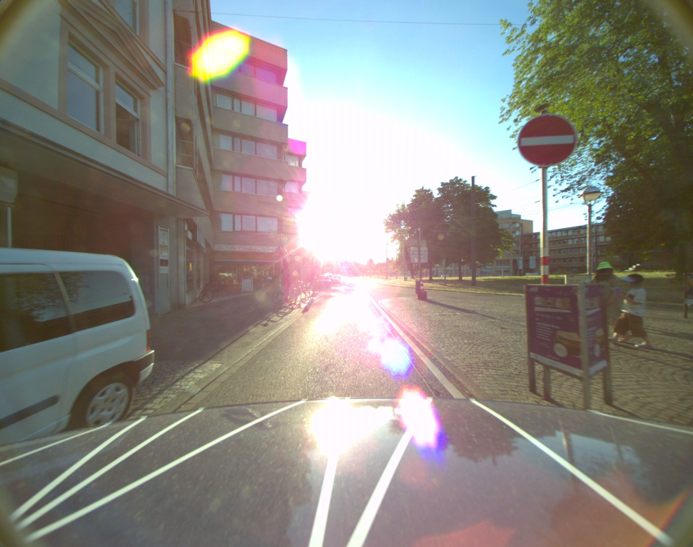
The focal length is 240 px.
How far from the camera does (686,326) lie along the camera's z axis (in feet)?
21.1

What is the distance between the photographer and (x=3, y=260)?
15.3 ft

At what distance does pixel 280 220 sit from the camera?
25.9 meters

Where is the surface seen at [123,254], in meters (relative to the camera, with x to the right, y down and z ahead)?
(-7.82, -0.76, 8.50)

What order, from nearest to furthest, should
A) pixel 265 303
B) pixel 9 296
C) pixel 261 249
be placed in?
pixel 9 296, pixel 265 303, pixel 261 249

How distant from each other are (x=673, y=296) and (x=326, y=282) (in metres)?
24.7

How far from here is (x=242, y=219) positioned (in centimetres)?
2432

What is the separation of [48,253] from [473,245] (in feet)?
93.2

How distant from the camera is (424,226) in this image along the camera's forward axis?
33.7 m

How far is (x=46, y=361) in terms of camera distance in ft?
6.23

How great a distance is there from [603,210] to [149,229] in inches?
1067

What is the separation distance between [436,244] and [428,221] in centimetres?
370

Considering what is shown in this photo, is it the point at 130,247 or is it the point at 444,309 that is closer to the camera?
the point at 130,247

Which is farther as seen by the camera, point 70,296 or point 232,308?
point 232,308

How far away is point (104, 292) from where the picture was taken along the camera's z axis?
246cm

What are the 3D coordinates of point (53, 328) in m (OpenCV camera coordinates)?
(-2.34, 0.42, 1.94)

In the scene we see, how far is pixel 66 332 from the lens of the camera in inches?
82.7

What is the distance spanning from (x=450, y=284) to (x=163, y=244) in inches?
1030

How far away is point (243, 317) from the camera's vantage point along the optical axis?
946 centimetres

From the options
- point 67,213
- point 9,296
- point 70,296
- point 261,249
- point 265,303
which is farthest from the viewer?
point 261,249

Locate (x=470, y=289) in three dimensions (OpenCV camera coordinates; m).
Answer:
(11.83, 1.24, 23.42)

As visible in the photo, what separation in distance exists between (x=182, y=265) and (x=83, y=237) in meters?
3.05

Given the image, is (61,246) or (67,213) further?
(61,246)
